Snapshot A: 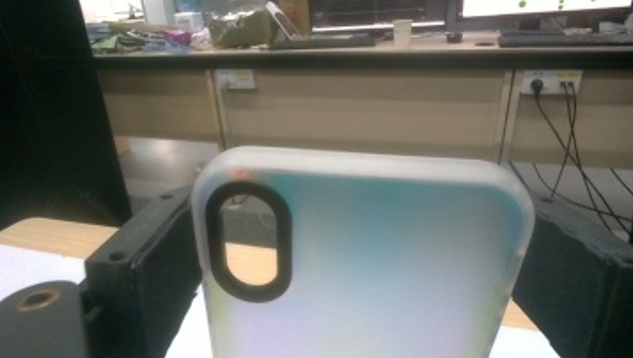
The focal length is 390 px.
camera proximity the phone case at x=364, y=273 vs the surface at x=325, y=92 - the phone case at x=364, y=273
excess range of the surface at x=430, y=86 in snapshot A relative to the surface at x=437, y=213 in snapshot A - 1.38 m
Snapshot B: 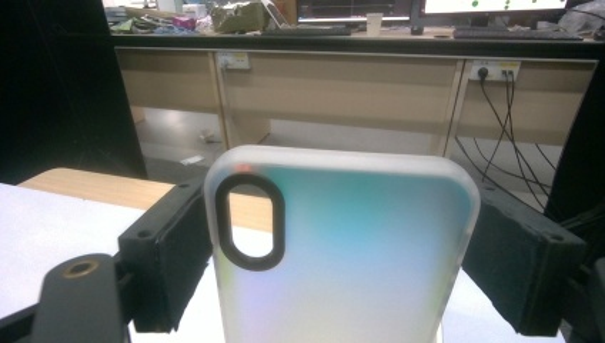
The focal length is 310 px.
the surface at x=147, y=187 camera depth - 0.53 m
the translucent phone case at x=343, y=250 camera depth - 0.08 m
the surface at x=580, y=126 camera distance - 0.96 m
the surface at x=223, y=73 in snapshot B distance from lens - 1.64 m
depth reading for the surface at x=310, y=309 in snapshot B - 0.09 m
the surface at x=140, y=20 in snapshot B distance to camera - 1.74 m
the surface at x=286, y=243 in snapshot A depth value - 0.07 m
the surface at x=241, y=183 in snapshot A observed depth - 0.07 m
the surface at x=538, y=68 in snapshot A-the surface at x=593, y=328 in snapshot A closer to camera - the surface at x=593, y=328 in snapshot A
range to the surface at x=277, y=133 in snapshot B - 2.33 m
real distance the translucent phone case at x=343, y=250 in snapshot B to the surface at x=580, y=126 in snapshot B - 1.24 m
